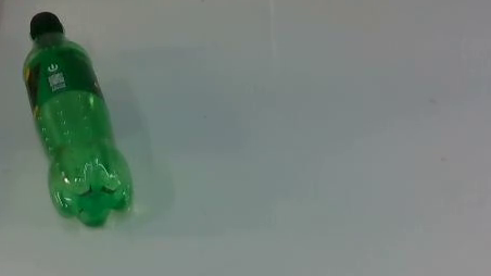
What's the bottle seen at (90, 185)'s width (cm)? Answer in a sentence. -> The bottle seen at (90, 185) is approximately 5.6 centimetres in width.
